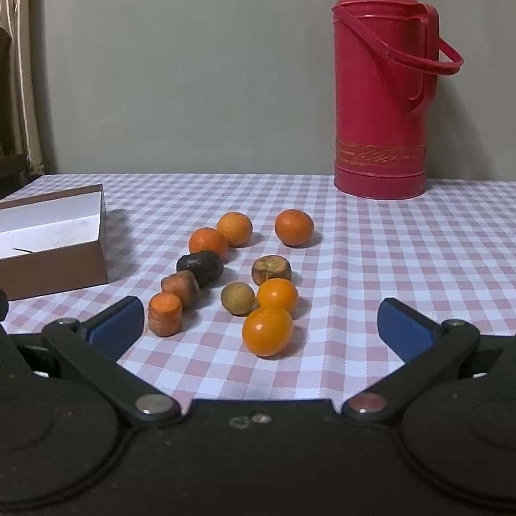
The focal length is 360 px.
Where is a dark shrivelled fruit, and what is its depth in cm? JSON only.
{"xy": [200, 266], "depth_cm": 30.8}
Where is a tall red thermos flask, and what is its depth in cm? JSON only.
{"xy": [383, 90], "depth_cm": 46.1}
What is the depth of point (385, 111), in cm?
47.2
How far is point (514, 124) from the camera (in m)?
0.550
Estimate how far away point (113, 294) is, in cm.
31.0
